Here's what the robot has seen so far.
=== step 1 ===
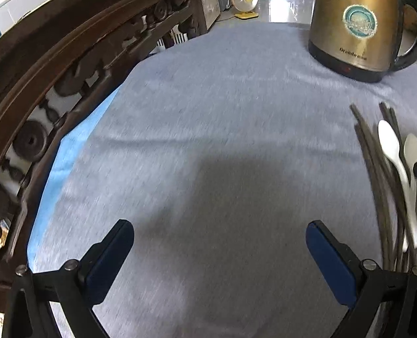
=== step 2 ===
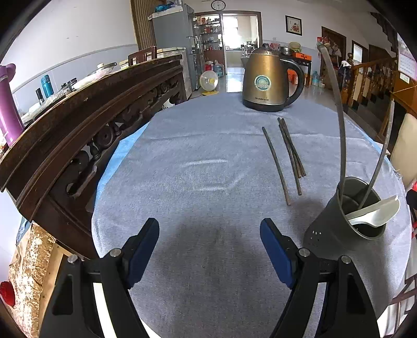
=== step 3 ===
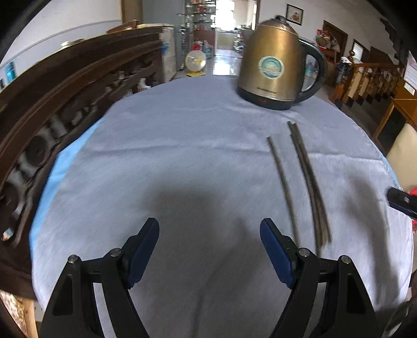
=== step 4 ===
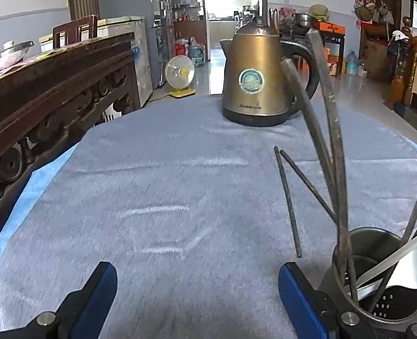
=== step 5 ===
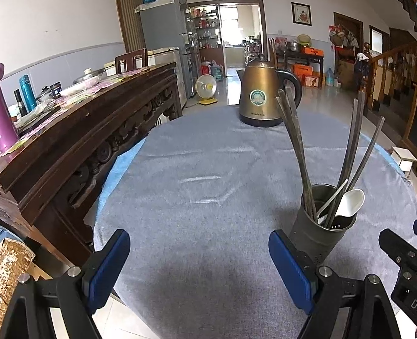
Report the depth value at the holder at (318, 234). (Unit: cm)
19.1 centimetres.

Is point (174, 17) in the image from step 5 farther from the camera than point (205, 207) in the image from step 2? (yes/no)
Yes.

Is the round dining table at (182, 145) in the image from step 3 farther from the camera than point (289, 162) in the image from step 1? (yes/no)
Yes.

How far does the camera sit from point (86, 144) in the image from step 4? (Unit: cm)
50.4 centimetres.

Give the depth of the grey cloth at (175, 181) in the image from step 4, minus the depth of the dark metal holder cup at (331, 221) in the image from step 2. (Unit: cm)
26.8 centimetres.

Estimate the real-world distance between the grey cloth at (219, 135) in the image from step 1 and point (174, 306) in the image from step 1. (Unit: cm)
17.1 centimetres.

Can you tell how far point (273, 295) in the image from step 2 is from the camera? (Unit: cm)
14.4 centimetres.

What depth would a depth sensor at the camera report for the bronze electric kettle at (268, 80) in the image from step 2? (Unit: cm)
39.6 centimetres.

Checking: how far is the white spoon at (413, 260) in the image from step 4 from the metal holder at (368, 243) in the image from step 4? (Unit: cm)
4.2 centimetres.

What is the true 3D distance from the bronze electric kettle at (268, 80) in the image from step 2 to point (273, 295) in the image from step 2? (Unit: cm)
51.9 centimetres.

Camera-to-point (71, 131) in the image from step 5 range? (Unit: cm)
33.0 centimetres.

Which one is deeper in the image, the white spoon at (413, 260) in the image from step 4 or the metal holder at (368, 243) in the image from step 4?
The metal holder.

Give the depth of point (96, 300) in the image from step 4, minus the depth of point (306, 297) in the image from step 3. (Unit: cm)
4.1 centimetres.

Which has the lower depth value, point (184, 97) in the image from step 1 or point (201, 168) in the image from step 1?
Point (201, 168) in the image from step 1.

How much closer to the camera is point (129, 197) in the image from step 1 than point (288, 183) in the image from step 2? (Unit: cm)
6.7 centimetres.

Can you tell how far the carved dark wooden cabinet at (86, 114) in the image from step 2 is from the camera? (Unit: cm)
25.8 centimetres.

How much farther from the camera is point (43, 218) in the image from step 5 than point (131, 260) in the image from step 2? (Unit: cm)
18.6 centimetres.

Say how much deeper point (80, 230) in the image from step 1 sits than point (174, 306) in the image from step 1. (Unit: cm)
4.3 centimetres.

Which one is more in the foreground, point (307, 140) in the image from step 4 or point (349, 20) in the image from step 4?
Point (307, 140) in the image from step 4.

